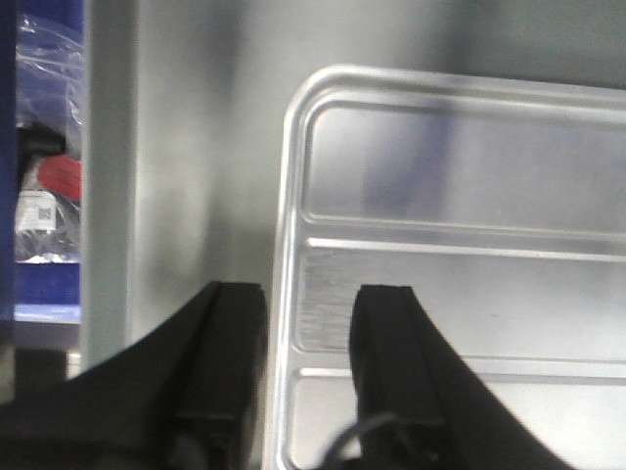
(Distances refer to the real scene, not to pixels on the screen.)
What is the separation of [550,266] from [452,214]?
4.0cm

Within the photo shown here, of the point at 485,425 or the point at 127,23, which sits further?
the point at 127,23

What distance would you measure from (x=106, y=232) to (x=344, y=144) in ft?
0.27

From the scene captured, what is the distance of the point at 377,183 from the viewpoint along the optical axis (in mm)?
161

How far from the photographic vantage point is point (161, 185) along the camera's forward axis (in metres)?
0.16

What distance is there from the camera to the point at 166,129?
0.532ft

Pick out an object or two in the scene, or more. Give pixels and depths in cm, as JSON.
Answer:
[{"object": "worktop", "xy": [186, 197], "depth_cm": 16.5}]

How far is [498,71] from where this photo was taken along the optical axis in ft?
0.54

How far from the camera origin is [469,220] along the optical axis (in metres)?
0.17

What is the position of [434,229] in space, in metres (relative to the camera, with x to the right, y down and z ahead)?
(0.045, 0.005, 0.165)

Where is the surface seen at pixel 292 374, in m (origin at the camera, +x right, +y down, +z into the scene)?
(-0.003, 0.055, 0.166)

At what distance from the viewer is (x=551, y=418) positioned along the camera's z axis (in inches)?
6.87

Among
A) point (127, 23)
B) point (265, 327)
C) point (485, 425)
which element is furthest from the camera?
point (127, 23)

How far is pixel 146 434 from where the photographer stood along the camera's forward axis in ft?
0.20

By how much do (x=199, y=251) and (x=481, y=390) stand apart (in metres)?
0.11

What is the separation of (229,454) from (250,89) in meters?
0.12

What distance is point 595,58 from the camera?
0.542 ft

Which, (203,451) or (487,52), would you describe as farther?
(487,52)
